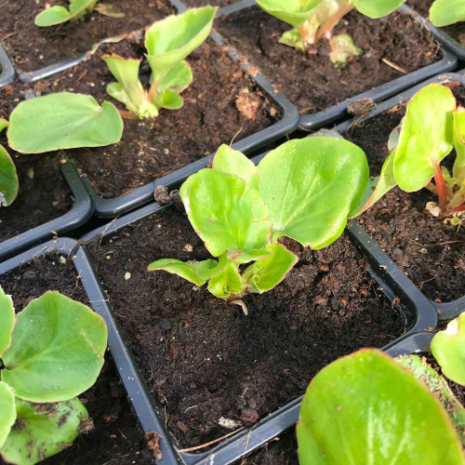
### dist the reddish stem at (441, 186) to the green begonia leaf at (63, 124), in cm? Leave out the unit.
10

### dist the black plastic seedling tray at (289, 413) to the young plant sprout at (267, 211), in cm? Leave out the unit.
4

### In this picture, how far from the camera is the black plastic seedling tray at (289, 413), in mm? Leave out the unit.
161

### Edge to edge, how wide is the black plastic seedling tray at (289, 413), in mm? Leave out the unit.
73

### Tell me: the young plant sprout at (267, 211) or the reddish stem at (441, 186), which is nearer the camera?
young plant sprout

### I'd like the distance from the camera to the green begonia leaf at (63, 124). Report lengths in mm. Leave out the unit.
204

